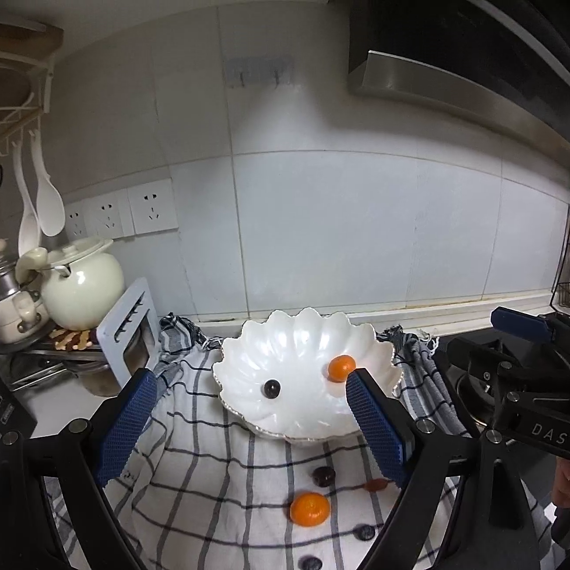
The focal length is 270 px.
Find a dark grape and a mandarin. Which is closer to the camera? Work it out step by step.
Dark grape: at (323, 475), depth ≈ 26.7 cm
Mandarin: at (342, 367), depth ≈ 40.2 cm
Depths: 26.7 < 40.2
Closer: dark grape
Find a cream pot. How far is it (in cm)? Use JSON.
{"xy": [82, 288], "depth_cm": 35.4}
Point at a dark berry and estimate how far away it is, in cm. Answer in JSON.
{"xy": [271, 387], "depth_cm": 39.8}
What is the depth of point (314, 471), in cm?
27.7
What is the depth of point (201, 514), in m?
0.245
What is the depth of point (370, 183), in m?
0.405
